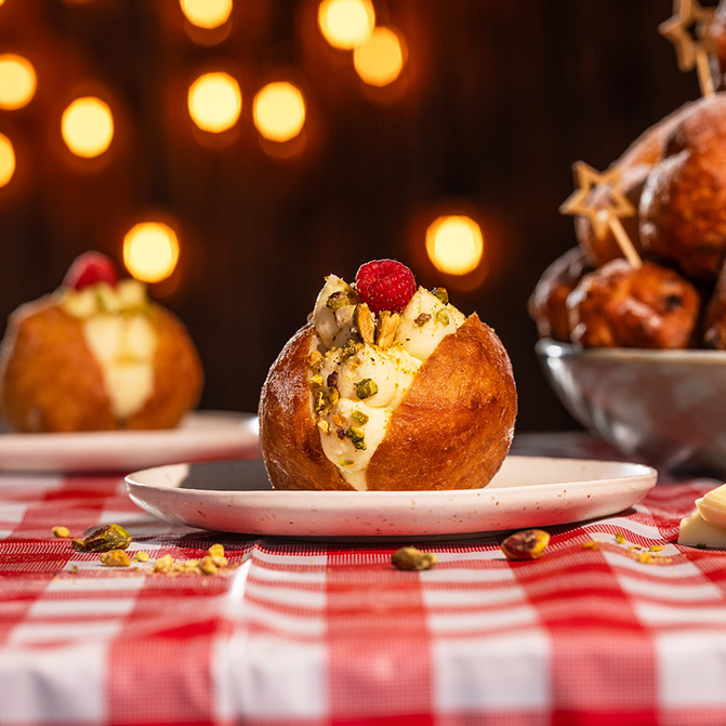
1. What's the real length of the second white plate seen at 387,511, longest dimension? Give it in inches.
6.2 inches
2. how far the second white plate seen at 387,511 from the glazed doughnut ball seen at 720,180
Give it in inches.
9.4 inches
3. Next: the glazed doughnut ball seen at 720,180 or the second white plate seen at 387,511, which is closer to the camera?
The second white plate
